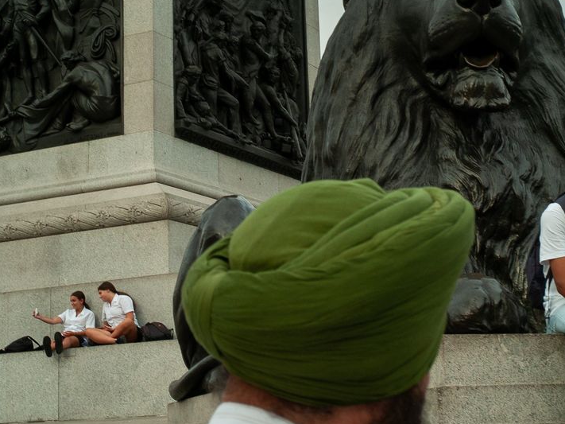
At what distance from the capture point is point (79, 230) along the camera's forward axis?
35.4 feet

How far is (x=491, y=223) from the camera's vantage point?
206 inches

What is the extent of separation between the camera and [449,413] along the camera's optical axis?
4276 millimetres

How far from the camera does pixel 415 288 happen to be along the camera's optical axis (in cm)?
133

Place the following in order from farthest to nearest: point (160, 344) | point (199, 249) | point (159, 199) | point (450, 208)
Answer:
1. point (159, 199)
2. point (160, 344)
3. point (199, 249)
4. point (450, 208)

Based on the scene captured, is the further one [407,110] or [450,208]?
[407,110]

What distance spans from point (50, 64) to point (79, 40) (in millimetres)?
444

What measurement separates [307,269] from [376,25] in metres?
4.37

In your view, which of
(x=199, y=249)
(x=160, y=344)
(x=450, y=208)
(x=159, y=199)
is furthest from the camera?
(x=159, y=199)

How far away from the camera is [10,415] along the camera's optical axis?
941 cm

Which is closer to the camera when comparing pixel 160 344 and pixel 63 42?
pixel 160 344

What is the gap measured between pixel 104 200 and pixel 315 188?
9710mm

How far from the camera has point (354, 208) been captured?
1.33m

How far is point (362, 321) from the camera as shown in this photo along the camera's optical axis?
1.32 m

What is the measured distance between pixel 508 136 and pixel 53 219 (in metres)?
6.38

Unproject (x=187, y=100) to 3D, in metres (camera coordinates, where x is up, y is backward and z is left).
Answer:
(1.11, -12.03, 0.94)

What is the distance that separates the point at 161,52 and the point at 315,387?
10660mm

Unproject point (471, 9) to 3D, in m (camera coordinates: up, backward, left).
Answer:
(0.86, -5.01, -0.80)

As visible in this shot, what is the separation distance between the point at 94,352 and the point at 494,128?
451 cm

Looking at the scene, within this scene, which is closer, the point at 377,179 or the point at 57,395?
the point at 377,179

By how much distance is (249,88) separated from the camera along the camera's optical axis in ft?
42.1

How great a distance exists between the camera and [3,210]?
11735mm

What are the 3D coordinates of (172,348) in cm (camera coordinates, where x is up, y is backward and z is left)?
(-96, -863, 77)
